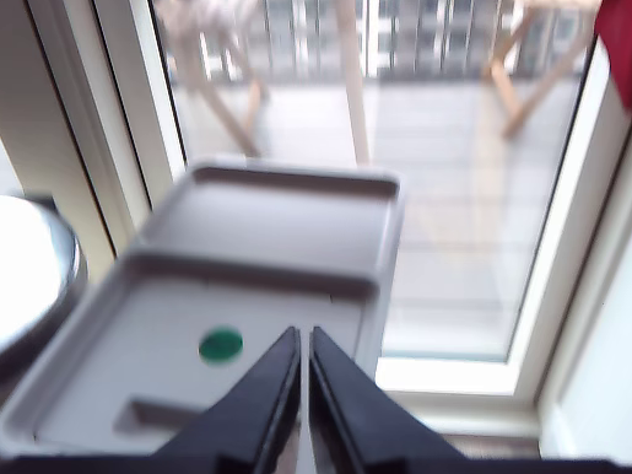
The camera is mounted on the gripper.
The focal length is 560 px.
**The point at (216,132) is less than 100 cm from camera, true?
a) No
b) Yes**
b

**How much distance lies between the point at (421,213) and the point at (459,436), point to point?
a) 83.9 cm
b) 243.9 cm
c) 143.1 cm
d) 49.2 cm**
d

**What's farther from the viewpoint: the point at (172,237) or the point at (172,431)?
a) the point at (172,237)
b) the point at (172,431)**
a

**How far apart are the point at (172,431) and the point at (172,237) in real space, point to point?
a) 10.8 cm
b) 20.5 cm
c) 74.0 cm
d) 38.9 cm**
b

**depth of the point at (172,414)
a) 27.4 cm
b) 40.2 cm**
b

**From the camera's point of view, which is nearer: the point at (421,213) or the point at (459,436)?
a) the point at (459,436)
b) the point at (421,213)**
b

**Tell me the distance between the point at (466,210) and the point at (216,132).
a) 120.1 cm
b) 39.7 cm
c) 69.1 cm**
b

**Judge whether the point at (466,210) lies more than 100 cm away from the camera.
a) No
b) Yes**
a

